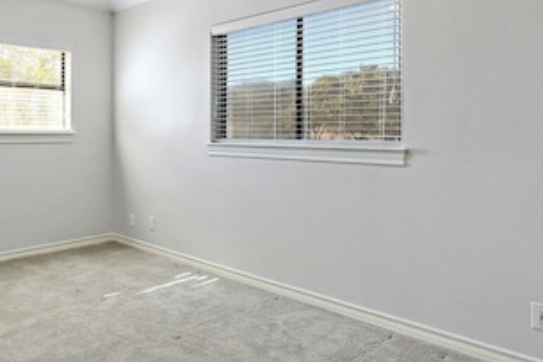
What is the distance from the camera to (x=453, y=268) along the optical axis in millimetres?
2966

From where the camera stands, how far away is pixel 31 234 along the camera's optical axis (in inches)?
165

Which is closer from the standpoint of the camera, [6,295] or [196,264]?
[6,295]

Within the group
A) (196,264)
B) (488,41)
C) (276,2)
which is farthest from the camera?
(196,264)

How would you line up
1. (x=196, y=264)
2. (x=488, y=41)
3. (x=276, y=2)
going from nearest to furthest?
(x=488, y=41) < (x=276, y=2) < (x=196, y=264)

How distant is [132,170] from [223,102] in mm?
1317

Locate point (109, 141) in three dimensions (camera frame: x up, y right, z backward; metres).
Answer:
(0.42, -1.74, -4.82)

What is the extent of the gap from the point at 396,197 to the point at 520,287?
0.72 metres

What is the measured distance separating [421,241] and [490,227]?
0.36m

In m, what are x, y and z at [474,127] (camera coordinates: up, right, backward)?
(0.30, 1.02, -2.83)

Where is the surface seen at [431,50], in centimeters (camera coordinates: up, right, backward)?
(75, 86, -292)

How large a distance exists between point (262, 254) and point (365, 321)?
86cm

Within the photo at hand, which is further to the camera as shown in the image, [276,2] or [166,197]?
[166,197]

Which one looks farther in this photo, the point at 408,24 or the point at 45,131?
the point at 45,131

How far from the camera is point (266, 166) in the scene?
3675 millimetres

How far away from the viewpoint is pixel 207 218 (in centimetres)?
409

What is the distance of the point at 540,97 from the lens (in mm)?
2645

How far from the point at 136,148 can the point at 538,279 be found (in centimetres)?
330

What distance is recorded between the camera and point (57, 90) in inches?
172

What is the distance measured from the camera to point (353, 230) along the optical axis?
329 cm

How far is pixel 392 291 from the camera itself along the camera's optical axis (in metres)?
3.17

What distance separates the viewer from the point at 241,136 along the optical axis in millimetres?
3913

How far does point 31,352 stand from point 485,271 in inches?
95.4
